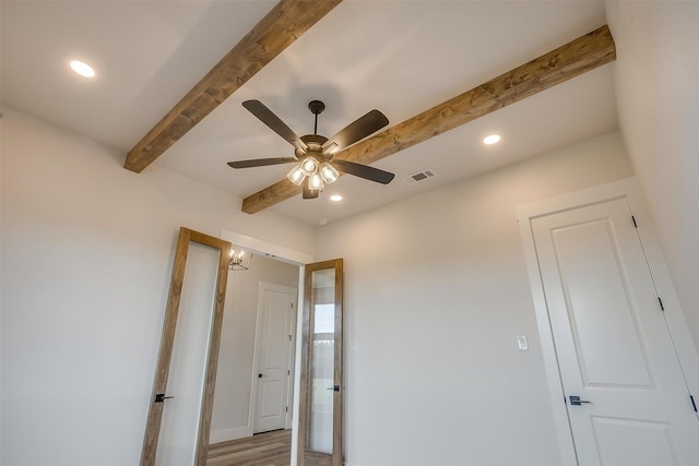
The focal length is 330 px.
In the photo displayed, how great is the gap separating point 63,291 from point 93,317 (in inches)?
11.1

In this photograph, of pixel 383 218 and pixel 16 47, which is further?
pixel 383 218

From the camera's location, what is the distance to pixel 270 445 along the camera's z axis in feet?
15.7

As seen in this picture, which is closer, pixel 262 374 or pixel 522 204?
pixel 522 204

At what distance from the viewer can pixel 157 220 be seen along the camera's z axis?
10.4ft

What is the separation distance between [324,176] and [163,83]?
130cm

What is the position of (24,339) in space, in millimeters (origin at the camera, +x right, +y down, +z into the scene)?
(-2278, 750, 2279)

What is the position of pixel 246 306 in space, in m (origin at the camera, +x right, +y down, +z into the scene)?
(-1.84, 1.31, 5.81)

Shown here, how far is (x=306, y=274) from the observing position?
4.56m

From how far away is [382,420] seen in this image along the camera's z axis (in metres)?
3.49

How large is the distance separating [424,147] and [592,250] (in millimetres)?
1664

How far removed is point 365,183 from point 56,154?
9.03 ft

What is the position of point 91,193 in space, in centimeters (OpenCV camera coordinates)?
(-221, -34, 278)

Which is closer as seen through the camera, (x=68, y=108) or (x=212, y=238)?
(x=68, y=108)

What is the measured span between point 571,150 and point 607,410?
2166mm

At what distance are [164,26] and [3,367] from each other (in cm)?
246

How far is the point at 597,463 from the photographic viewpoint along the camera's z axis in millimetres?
2361

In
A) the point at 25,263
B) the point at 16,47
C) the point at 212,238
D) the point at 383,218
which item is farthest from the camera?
the point at 383,218

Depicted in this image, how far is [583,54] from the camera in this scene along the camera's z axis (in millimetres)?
1991

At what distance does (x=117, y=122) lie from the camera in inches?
105

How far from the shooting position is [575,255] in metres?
2.79

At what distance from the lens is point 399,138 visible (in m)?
2.66

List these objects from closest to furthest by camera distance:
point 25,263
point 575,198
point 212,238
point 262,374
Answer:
point 25,263 → point 575,198 → point 212,238 → point 262,374
